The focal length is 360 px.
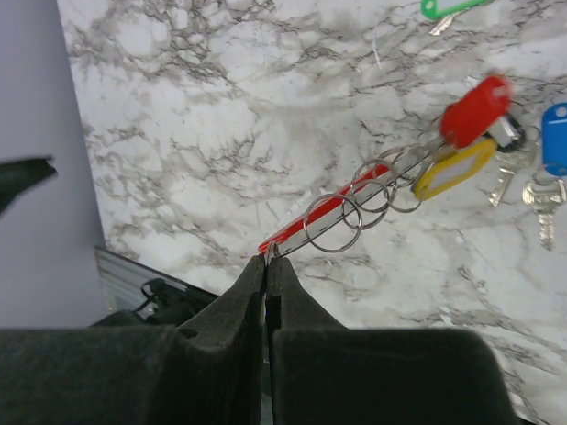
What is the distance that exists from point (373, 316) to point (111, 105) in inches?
19.03

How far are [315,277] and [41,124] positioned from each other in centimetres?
54.2

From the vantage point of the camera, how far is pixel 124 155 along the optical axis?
0.57 m

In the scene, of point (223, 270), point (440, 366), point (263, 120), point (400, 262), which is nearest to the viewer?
point (440, 366)

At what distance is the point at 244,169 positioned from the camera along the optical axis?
16.58 inches

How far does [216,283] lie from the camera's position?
51.2 centimetres

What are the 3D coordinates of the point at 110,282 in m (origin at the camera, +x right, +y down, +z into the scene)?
(-0.349, 0.141, 0.724)

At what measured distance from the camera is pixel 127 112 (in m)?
0.53

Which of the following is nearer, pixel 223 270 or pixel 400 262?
pixel 400 262

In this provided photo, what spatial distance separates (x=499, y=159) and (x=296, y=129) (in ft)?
0.60

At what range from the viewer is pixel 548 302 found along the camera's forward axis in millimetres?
269

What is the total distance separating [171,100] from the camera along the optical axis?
46.7 centimetres

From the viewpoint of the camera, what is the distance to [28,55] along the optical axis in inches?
22.92

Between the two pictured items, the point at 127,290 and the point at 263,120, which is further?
the point at 127,290

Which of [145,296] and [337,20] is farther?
[145,296]

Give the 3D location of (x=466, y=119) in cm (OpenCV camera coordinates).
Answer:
(10.6, -5.4, 20.7)

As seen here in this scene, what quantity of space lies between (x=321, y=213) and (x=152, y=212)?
0.46m

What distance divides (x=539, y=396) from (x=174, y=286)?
1.597 feet

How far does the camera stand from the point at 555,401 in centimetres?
28.5

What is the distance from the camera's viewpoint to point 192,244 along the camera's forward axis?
52.4cm

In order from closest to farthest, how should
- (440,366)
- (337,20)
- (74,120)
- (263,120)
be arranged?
1. (440,366)
2. (337,20)
3. (263,120)
4. (74,120)

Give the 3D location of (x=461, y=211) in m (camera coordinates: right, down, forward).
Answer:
(0.145, -0.001, 0.290)

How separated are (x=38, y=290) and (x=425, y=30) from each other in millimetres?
731
